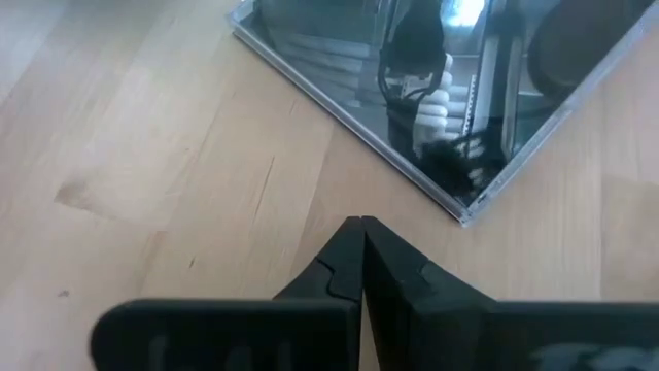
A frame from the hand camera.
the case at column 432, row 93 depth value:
119 millimeters
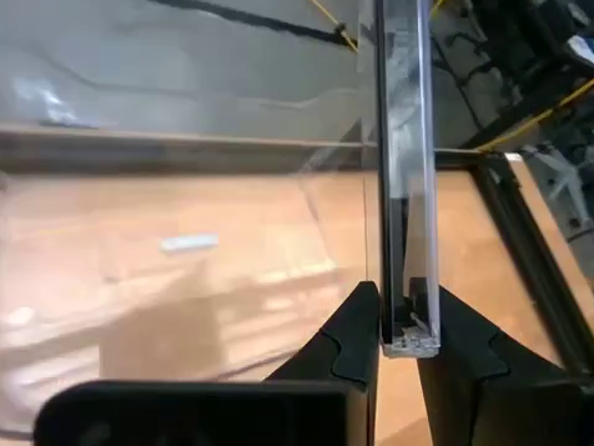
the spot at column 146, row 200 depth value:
312 millimeters
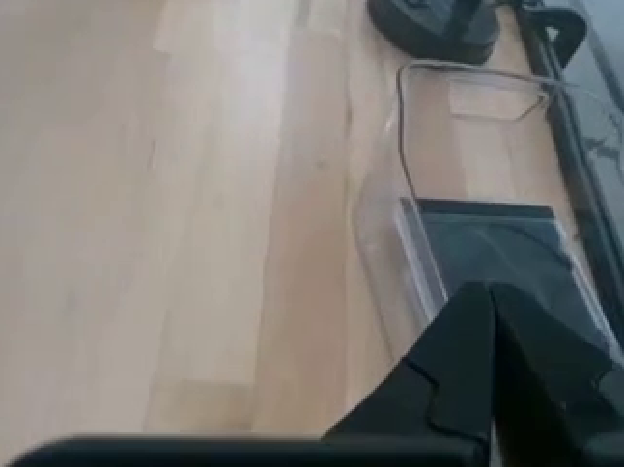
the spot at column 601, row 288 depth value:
424 millimeters
